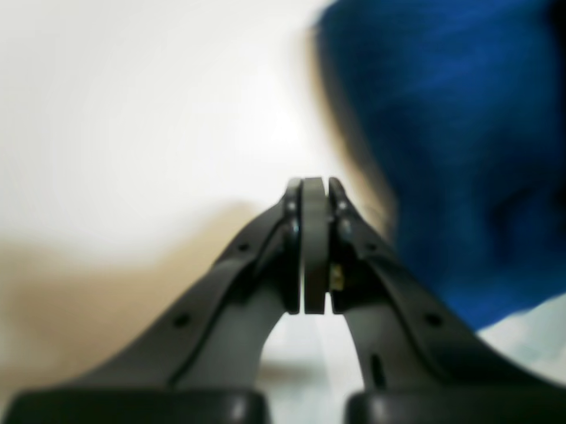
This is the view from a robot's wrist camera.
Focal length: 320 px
- distance from camera to pixel (200, 177)?
a) 3.3 inches b) 19.1 inches c) 10.7 inches d) 6.0 inches
- d
- What's the camera's distance to pixel (393, 127)?
a) 46.1 inches b) 23.2 inches c) 11.7 inches d) 5.9 inches
- d
- Need depth of pixel (293, 153) from the camera.
a) 6.0 inches b) 3.9 inches
- a
- I'd like to know the distance between pixel (563, 227) and pixel (318, 119).
a) 10.8 inches b) 5.5 inches
- b
- Say which is nearer to the lens: pixel (384, 331) or pixel (563, 227).
a) pixel (384, 331) b) pixel (563, 227)
- a
- From the camera's point of view, is pixel (381, 166) more than 3 inches away?
a) No b) Yes
- b
- what depth is pixel (318, 119) at
a) 5.9 inches b) 8.4 inches
- a
